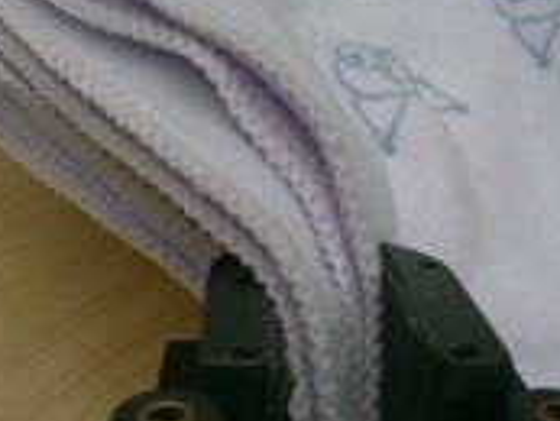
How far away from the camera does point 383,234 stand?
98 millimetres

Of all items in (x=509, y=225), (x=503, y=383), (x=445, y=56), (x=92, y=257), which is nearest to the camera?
(x=503, y=383)

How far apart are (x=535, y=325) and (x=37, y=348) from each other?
0.103 metres

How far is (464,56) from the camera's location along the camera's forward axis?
0.145 metres

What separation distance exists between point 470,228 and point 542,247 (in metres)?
0.018

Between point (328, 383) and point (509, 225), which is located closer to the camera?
point (328, 383)

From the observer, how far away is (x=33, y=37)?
0.092 m

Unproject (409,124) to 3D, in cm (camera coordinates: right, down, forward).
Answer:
(2.1, -1.4, 11.7)

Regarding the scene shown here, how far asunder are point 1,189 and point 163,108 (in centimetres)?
10.2

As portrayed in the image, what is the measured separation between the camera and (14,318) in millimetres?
155

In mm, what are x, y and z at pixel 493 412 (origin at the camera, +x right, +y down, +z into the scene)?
(23, 22, 74)

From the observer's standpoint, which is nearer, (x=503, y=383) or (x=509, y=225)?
(x=503, y=383)

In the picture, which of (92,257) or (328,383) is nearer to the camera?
(328,383)

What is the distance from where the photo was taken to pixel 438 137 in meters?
0.121

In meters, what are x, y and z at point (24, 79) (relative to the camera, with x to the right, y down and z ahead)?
(-0.035, -0.018, 0.095)

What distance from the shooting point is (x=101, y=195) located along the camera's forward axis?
0.103 m

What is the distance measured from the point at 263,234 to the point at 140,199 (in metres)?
0.023

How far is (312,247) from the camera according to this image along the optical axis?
0.091 metres

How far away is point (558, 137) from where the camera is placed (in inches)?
5.60

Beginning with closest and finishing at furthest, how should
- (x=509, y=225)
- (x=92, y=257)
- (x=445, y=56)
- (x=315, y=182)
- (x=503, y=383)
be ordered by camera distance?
1. (x=503, y=383)
2. (x=315, y=182)
3. (x=509, y=225)
4. (x=445, y=56)
5. (x=92, y=257)

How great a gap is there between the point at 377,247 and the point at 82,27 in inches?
1.94

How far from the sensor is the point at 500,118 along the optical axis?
138 millimetres

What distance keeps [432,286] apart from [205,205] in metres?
0.030
